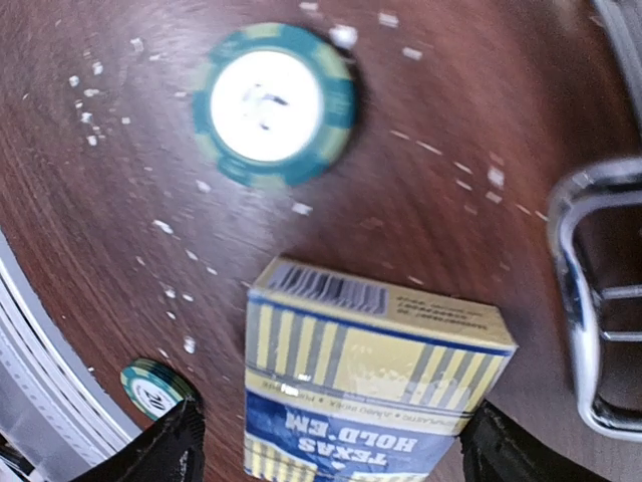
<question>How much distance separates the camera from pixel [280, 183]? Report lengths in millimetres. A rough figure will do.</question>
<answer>79</answer>
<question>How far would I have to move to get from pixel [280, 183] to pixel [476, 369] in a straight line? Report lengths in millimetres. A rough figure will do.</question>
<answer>66</answer>
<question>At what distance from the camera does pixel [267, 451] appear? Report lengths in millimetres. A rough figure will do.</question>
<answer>95</answer>
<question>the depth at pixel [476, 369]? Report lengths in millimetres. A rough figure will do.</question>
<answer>75</answer>
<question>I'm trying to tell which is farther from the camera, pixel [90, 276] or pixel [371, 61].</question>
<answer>pixel [90, 276]</answer>
